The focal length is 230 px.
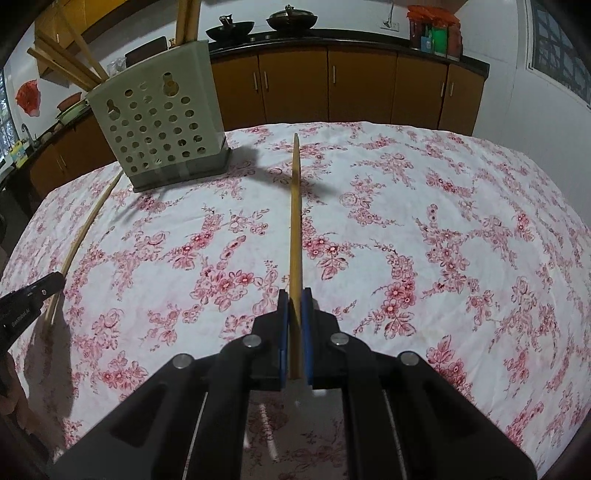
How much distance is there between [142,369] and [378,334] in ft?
0.49

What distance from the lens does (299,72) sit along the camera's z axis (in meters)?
1.01

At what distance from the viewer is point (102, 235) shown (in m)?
0.19

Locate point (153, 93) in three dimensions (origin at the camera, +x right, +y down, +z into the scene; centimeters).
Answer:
(-13.0, -13.6, 14.6)

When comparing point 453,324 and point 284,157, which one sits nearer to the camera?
point 453,324

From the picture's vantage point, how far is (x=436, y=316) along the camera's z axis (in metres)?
0.12

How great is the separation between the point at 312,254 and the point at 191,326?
9.4cm

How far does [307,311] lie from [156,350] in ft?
0.33

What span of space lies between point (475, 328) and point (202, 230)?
21.9cm

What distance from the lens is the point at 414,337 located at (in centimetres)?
11.0

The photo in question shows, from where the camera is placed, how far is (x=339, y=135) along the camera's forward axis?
275mm

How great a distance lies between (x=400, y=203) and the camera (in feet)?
0.61

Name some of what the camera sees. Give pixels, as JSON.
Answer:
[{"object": "window", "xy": [561, 48]}]

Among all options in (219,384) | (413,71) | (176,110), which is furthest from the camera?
(413,71)

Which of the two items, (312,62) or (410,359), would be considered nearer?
(410,359)

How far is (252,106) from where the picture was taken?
1.17m

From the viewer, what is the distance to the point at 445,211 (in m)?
0.18

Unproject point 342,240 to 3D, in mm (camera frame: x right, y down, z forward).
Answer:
(35, 0, 161)
